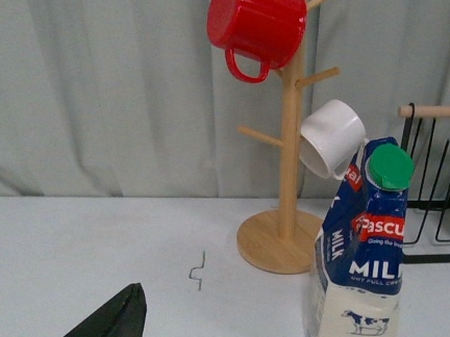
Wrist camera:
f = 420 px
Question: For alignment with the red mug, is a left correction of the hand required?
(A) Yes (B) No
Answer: (A) Yes

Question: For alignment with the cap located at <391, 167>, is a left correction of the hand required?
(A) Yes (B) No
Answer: (B) No

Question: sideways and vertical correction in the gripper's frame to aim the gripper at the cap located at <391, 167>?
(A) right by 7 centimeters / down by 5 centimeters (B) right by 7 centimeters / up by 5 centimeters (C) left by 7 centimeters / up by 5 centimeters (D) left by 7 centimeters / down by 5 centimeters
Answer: (A) right by 7 centimeters / down by 5 centimeters

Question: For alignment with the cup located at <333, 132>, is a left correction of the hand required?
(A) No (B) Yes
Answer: (A) No

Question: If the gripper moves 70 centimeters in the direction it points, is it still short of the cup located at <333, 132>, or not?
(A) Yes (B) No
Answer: (B) No

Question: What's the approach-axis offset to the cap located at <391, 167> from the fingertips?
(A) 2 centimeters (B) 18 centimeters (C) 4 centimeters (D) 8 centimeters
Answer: (B) 18 centimeters

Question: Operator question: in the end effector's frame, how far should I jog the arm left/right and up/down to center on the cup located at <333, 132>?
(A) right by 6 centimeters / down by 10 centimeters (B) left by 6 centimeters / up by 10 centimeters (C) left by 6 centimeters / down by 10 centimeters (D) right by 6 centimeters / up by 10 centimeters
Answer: (A) right by 6 centimeters / down by 10 centimeters

